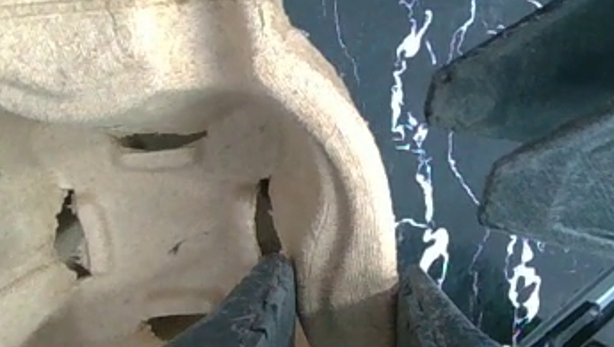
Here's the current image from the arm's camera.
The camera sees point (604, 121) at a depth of one hundred twenty-five millimetres.
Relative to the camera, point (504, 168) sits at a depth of one hundred twenty-nine millimetres.
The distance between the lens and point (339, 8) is two hundred seventy-two millimetres.
